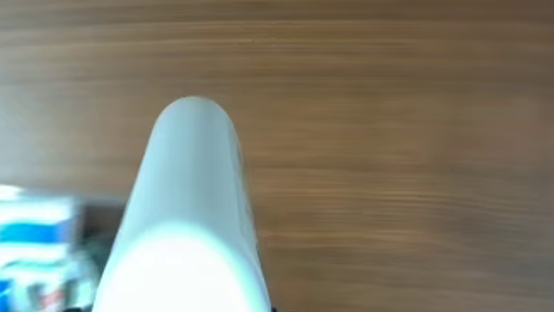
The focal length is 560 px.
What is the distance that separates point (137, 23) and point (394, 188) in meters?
0.207

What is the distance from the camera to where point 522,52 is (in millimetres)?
376

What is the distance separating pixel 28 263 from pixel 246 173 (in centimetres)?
14.9

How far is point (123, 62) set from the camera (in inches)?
14.86

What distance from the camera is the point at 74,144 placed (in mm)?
374

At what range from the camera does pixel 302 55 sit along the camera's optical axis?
0.377m

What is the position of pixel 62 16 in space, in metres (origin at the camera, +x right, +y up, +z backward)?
(-0.156, 0.101, -0.380)

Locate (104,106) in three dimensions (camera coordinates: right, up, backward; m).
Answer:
(-0.121, 0.035, -0.376)

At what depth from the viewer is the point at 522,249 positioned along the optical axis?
1.207 ft

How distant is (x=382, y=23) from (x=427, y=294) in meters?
0.176

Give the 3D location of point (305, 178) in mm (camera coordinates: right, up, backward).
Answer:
(17, -14, -372)

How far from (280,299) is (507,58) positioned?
212mm

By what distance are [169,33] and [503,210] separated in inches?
9.66

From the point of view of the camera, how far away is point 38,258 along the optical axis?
31.1cm

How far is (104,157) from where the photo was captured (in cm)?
37.3

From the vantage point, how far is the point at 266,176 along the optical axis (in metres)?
0.372

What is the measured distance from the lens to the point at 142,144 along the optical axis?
0.373 meters

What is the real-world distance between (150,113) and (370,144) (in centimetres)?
14.9
